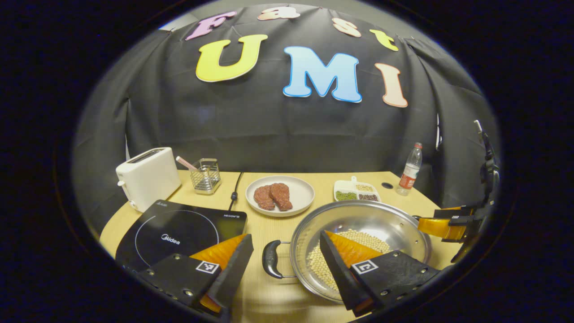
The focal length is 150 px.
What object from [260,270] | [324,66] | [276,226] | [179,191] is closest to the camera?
[260,270]

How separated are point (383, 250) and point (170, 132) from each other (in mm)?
957

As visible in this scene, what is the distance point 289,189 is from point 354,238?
299mm

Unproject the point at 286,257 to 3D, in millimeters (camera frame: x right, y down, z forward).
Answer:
(-2, 215, 235)

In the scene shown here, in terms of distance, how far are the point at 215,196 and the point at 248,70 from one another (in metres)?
0.598

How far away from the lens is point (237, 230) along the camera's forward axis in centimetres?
24.1

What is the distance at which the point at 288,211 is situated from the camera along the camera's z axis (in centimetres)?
34.9

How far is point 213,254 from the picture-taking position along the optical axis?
0.293 feet

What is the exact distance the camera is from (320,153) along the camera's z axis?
66.4cm

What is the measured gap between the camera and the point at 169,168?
396mm

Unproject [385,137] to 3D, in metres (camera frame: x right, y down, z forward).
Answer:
(0.537, -0.168, 0.636)

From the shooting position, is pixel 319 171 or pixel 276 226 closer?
pixel 276 226

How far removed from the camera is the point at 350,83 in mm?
538

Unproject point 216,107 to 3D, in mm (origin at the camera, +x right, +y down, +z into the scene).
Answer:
(-313, -282, 532)

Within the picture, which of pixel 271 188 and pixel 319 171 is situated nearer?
pixel 271 188

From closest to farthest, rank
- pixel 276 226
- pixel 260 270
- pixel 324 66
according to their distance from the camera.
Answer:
1. pixel 260 270
2. pixel 276 226
3. pixel 324 66

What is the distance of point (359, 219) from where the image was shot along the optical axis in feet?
0.951

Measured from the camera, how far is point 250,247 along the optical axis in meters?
0.136

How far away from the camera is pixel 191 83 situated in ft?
1.512

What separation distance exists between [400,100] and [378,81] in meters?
0.190

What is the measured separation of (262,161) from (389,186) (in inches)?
23.78

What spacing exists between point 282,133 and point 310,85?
0.280 metres
